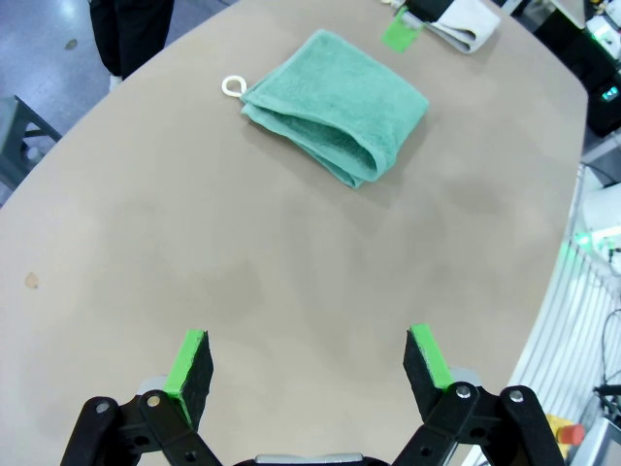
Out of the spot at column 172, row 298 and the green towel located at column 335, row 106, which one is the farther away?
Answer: green towel located at column 335, row 106
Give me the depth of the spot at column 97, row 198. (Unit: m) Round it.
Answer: 0.32
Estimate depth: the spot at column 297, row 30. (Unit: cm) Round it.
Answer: 43
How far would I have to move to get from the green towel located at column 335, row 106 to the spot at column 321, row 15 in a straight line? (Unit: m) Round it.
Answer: 0.18
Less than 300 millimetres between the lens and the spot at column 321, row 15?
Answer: No
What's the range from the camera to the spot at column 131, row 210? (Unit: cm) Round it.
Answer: 32
